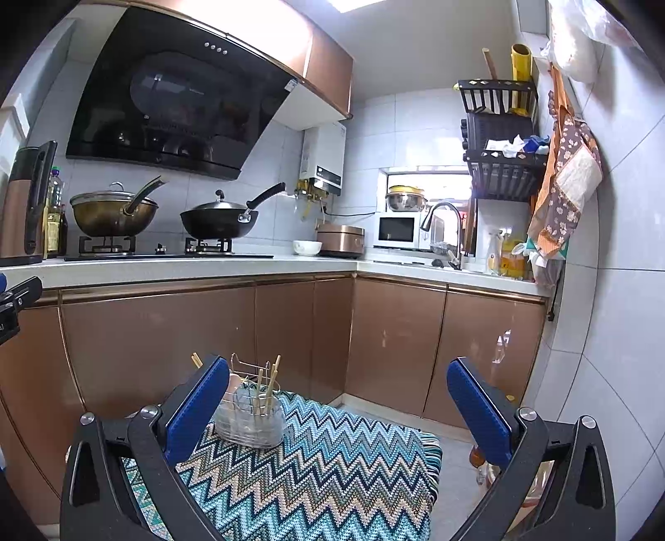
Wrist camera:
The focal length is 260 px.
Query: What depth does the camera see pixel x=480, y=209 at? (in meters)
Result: About 1.362 m
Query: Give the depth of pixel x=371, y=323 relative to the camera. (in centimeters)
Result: About 120.3 cm
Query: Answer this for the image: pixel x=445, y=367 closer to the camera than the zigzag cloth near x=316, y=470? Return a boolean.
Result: False
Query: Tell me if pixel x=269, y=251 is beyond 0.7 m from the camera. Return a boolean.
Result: True
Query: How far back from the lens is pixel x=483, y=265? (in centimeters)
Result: About 137.7 cm
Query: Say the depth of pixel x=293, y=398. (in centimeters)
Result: About 60.7 cm
